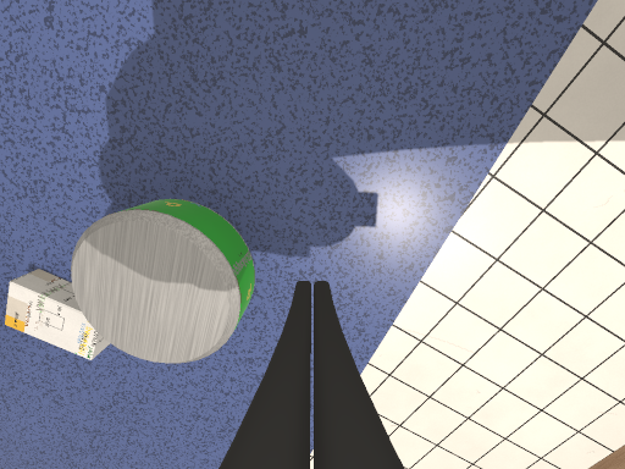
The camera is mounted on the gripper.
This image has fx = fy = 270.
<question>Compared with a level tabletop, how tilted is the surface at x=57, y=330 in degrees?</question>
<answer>0</answer>
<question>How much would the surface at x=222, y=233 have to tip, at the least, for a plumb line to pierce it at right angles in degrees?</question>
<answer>90</answer>
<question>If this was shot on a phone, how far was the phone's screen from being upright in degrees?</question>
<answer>71</answer>
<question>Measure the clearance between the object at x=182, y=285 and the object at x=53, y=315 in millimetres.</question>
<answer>12</answer>
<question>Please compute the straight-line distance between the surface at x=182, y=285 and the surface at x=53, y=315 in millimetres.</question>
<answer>101</answer>
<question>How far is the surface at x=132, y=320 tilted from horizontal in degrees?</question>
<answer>0</answer>
